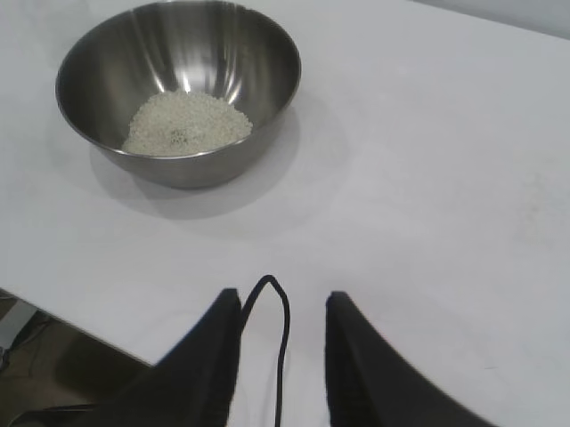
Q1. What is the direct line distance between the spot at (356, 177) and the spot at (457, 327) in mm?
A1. 132 mm

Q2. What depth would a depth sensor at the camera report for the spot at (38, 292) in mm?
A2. The spot at (38, 292) sits about 299 mm away.

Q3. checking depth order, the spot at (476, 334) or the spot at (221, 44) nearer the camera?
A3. The spot at (476, 334) is closest.

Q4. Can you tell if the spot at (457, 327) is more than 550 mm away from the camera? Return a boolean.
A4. False

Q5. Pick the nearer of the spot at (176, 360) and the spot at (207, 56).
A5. Going with the spot at (176, 360).

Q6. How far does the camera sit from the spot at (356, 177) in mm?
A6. Roughly 359 mm.

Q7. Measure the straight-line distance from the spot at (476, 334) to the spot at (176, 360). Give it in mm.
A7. About 253 mm, straight-line.

